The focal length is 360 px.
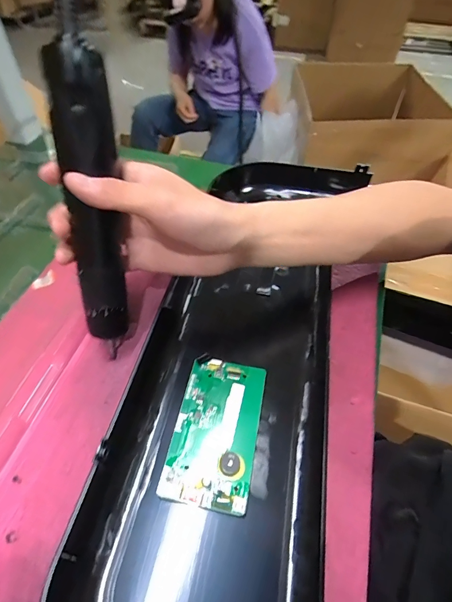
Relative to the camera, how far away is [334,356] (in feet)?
1.04

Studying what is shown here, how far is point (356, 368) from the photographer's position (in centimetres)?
31.0

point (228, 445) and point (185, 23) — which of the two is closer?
point (228, 445)

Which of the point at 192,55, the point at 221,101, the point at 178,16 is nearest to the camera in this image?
the point at 178,16

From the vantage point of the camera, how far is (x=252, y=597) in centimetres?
25.2

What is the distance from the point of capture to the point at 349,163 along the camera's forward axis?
1.30 meters

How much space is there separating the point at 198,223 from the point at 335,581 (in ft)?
0.78

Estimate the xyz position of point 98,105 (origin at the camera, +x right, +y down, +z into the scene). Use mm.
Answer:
(-79, -122, 224)

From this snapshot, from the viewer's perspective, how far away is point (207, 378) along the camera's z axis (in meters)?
0.29

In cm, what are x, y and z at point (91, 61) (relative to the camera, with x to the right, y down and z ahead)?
(-7.9, -14.1, 21.1)

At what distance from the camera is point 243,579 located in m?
0.26

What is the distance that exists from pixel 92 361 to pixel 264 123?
1.21 metres

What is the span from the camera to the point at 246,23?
1254 millimetres

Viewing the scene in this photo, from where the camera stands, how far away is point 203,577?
9.76 inches

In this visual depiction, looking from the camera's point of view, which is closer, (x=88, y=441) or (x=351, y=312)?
(x=88, y=441)

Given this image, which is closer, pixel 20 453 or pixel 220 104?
pixel 20 453

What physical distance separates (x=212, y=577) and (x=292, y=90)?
1490 mm

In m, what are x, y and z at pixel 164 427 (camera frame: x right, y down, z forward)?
(-0.046, 0.095, 0.269)

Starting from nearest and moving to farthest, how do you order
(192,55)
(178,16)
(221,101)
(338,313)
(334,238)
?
(334,238) < (338,313) < (178,16) < (192,55) < (221,101)

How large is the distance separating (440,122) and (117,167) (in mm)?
1240

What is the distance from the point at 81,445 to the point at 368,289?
0.30m

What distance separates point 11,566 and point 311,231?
0.988ft

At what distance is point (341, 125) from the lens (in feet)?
3.72
